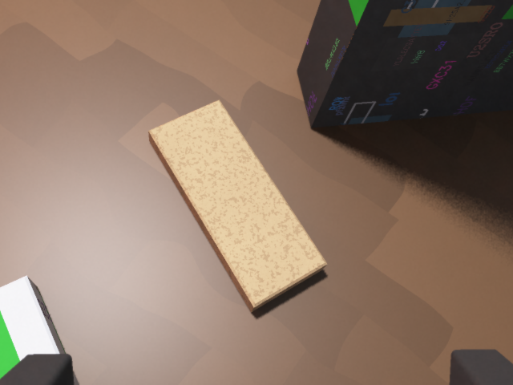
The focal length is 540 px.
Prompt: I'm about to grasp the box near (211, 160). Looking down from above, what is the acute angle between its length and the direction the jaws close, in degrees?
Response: 59°

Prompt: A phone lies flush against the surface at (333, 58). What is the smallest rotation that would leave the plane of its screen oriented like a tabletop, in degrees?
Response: 90°

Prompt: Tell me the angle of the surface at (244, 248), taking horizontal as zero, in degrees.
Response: 0°

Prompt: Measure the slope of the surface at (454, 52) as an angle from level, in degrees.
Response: 90°

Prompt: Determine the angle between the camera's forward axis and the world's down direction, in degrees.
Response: 25°

